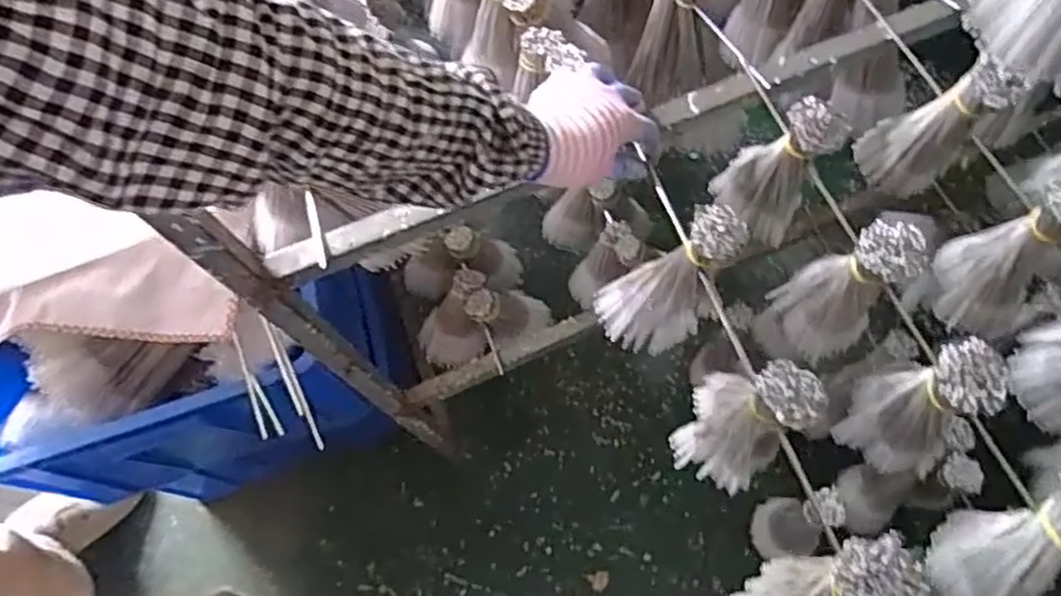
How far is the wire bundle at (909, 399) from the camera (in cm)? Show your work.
Endpoints: (862, 455), (991, 346)
Physical span ≈ 13.4 cm
Span in pixels = √((991 - 862)² + (455 - 346)²) = 169 px
Focal length ≈ 710 px
Depth = focal length · physical span / span in pixels = 710 · 13.4 / 169 = 56.3 cm
